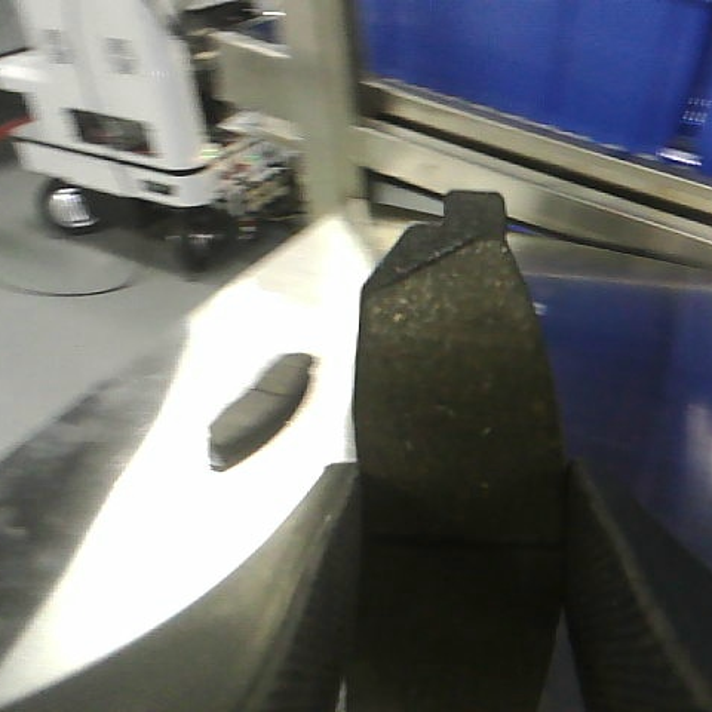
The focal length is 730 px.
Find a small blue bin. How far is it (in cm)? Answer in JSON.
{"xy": [601, 70], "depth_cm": 70.0}
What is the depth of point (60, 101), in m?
1.877
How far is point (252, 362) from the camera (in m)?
0.520
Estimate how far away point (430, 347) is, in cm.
11.4
